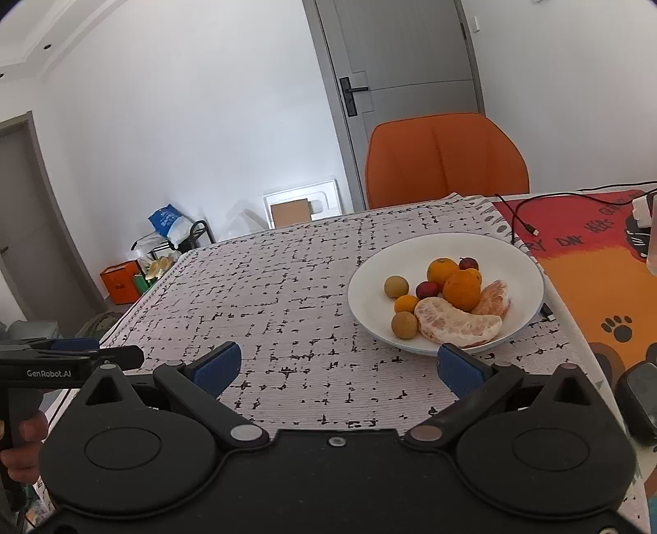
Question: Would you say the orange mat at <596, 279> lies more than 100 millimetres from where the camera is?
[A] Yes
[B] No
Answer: A

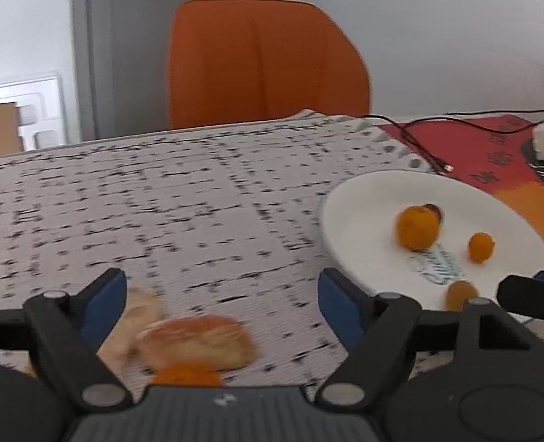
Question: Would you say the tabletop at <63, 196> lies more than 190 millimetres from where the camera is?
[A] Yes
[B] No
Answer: A

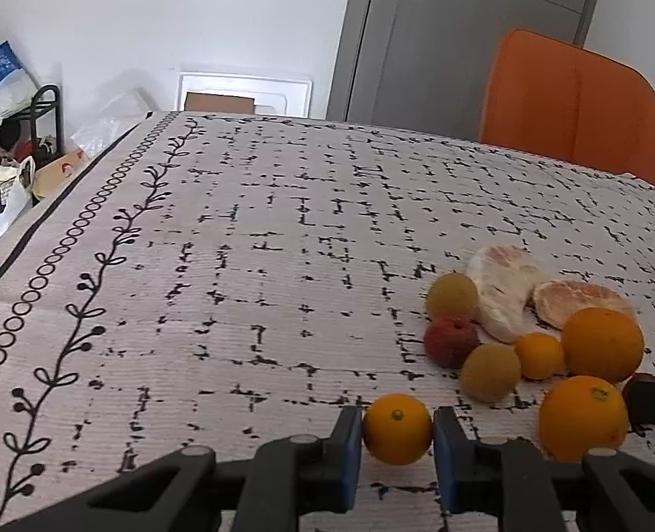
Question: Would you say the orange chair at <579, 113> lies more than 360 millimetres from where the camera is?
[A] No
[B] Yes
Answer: B

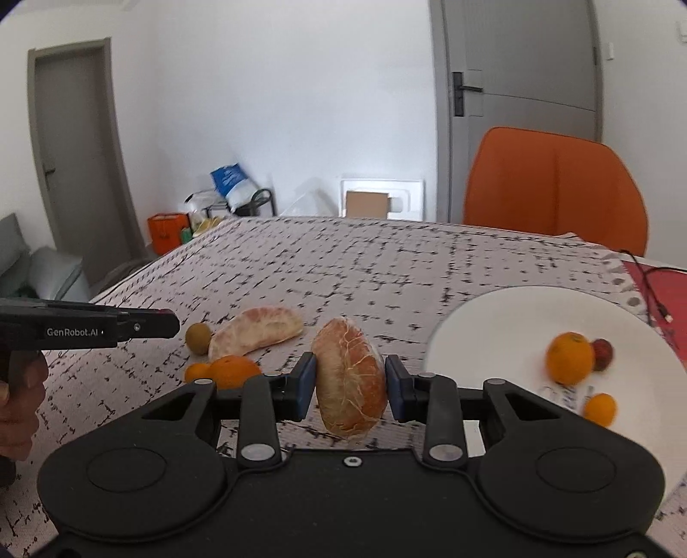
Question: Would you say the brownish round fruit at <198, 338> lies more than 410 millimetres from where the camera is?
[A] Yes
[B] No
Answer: B

